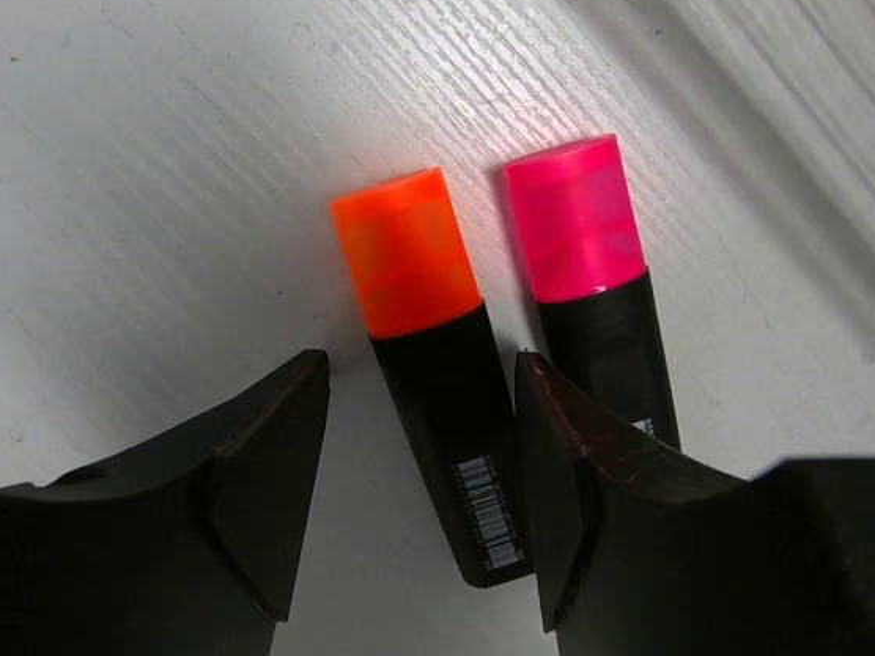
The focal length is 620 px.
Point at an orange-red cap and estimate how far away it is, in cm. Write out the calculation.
Position in the image: (400, 238)
Endpoints: (384, 184), (429, 328)
Span in the image = sqrt((429 - 384)**2 + (328 - 184)**2) = 151 px
Physical span ~ 3.2 cm
Distance = focal length * physical span / span in the image = 620 * 3.2 / 151 = 13.1 cm
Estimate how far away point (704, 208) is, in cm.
15.1
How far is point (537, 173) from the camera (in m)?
0.131
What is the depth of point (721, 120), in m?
0.146
